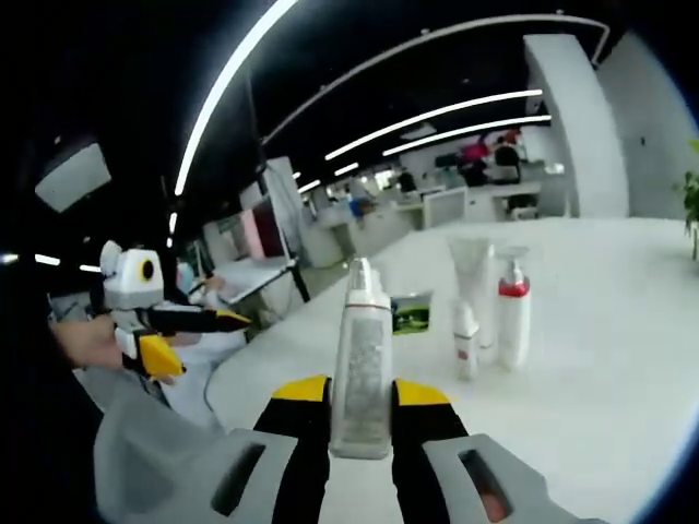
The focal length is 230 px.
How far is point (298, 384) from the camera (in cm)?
9.2
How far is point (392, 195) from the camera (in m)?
3.99
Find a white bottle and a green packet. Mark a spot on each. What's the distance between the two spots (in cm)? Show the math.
White bottle: pixel (360, 420), depth ≈ 8.6 cm
Green packet: pixel (411, 308), depth ≈ 50.4 cm
Difference in the image plane ≈ 10.8 cm
Depth difference = 50.4 − 8.6 = 41.8 cm
Total distance = √(difference in the image plane² + depth difference²) = √(10.8² + 41.8²) = 43.2 cm
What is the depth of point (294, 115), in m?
2.90
